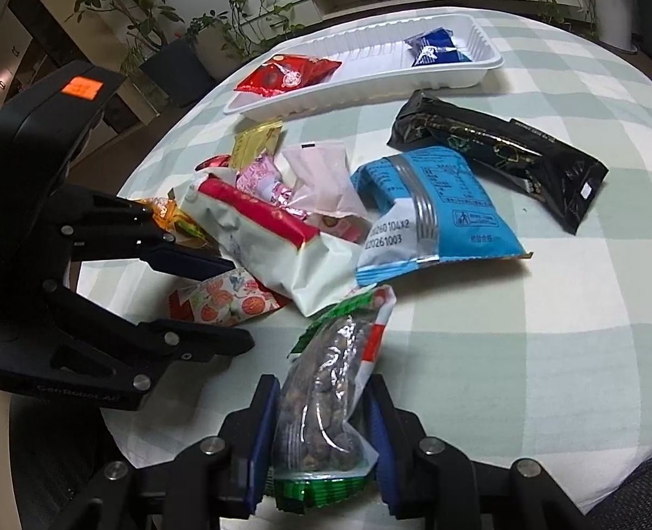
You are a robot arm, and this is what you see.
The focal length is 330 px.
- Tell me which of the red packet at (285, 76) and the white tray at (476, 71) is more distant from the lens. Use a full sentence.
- Depth comparison of the red packet at (285, 76) and the white tray at (476, 71): the farther is the red packet.
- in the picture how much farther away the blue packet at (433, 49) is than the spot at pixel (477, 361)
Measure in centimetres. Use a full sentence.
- Along the optical axis, the blue packet at (433, 49) is offset behind the spot at pixel (477, 361) by 11.6 cm.
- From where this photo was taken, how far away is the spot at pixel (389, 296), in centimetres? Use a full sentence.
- Along the camera's viewing axis, the spot at pixel (389, 296) is 11.2 cm out.
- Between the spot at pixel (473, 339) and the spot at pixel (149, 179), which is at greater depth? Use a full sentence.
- Of the spot at pixel (473, 339) and the spot at pixel (149, 179), the more distant from the viewpoint is the spot at pixel (149, 179).
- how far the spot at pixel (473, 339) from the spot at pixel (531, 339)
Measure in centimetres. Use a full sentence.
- The 3D distance between the spot at pixel (473, 339) and the spot at pixel (531, 339) comes to 2.7 cm.
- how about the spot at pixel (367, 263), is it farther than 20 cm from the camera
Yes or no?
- no
